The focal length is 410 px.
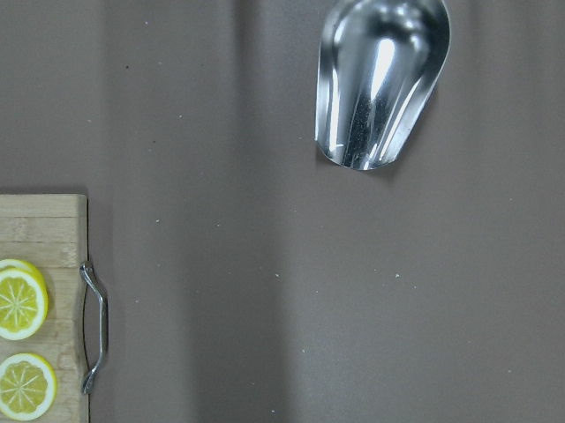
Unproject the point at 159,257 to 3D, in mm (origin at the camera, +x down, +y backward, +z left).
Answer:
(43, -371, 113)

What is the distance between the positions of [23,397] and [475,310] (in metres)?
0.401

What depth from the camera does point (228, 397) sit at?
1.197 feet

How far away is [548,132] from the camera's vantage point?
1.116 ft

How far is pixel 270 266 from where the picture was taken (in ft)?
1.186

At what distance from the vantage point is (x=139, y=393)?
0.372 m

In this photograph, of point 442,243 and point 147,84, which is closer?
point 442,243

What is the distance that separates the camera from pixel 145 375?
37.2 centimetres

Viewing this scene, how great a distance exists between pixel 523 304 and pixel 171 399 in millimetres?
318

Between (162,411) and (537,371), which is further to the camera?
(162,411)

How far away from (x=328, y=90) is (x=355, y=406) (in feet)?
0.890

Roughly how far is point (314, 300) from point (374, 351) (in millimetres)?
68

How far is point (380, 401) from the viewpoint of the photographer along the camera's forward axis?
13.89 inches

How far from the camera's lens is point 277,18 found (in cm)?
36.1

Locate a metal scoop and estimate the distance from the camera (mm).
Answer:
(381, 79), 327 mm

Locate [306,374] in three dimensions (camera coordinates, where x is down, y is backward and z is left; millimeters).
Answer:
(144, -359, -20)

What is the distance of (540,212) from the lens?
34.1cm
